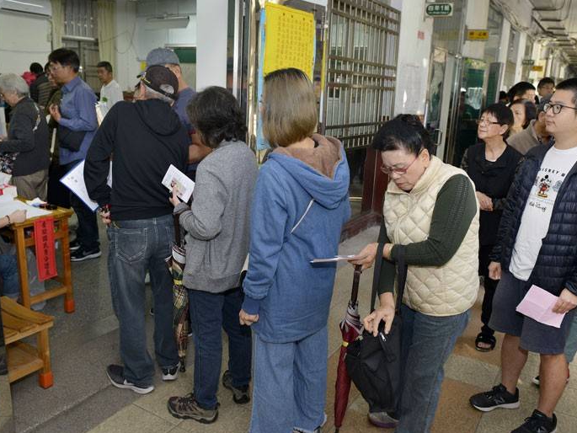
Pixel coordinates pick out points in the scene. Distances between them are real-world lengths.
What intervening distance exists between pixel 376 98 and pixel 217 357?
397cm

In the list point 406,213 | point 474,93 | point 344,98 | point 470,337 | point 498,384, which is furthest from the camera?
point 474,93

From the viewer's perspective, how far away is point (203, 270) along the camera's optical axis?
213cm

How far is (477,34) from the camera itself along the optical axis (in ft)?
25.9

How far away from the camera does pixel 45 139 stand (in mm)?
3712

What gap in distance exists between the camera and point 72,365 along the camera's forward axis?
2.74 meters

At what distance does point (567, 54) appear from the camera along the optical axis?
2472cm

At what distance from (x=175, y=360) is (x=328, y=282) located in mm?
1113

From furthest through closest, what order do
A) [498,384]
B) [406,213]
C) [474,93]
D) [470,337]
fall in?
[474,93]
[470,337]
[498,384]
[406,213]

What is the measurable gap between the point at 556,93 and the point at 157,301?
2050 mm

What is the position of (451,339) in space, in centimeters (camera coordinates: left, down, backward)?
(-62, 46, -195)

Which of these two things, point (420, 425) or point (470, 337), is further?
point (470, 337)

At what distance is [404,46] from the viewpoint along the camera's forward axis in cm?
586

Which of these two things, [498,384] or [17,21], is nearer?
[498,384]

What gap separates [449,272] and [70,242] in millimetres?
3766

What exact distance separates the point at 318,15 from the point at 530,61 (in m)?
13.3

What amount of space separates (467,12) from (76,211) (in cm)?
680

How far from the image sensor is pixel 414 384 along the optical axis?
6.49 ft

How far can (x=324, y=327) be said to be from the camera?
212 cm

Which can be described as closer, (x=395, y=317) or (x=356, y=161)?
(x=395, y=317)

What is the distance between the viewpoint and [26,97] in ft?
11.5

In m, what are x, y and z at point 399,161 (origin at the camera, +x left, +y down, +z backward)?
(-0.38, -0.19, -1.77)

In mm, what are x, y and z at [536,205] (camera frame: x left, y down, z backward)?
(-1074, -46, -2245)
